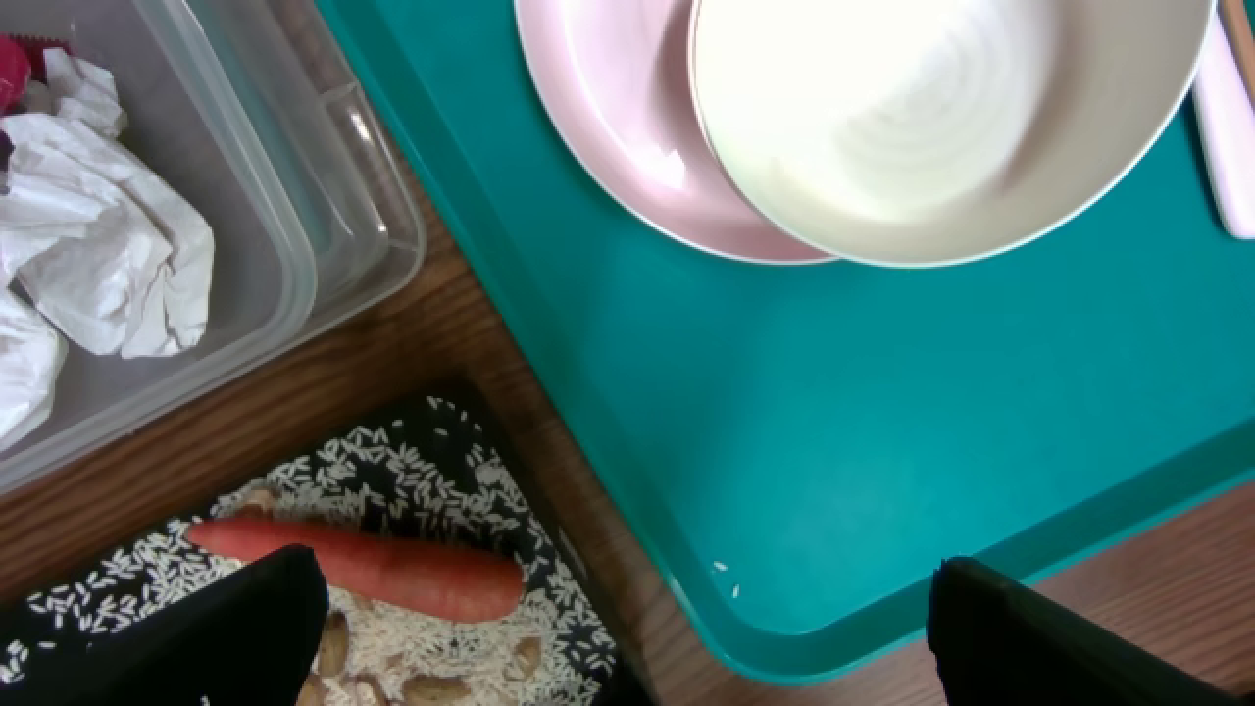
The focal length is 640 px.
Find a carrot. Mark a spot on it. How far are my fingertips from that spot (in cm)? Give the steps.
Where the fingertips would meet: pixel (623, 579), depth ≈ 9.5 cm
Carrot: pixel (451, 581), depth ≈ 24.5 cm
Forward = object depth - fingertip depth = 24.5 - 9.5 = 15.0 cm
Right of the fingertips ≈ -6.8 cm
Down from the fingertips ≈ 5.4 cm
Distance = sqrt(forward^2 + right^2 + down^2) = sqrt(15.0^2 + (-6.8)^2 + 5.4^2) = 17.3 cm
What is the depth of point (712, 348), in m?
0.254
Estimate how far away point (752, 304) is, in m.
0.250
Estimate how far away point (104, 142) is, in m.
0.191
